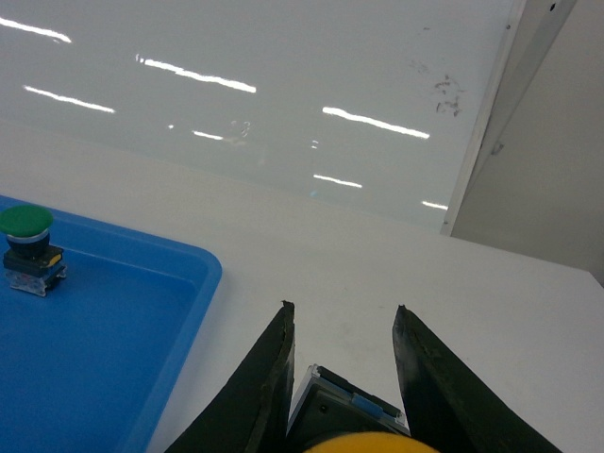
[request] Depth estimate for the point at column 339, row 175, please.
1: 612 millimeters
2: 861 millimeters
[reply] 1
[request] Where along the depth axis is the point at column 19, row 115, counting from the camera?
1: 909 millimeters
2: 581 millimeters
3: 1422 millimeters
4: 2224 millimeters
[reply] 2
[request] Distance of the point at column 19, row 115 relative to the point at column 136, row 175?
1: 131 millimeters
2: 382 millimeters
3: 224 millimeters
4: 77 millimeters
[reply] 3
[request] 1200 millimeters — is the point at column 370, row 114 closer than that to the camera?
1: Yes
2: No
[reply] 1
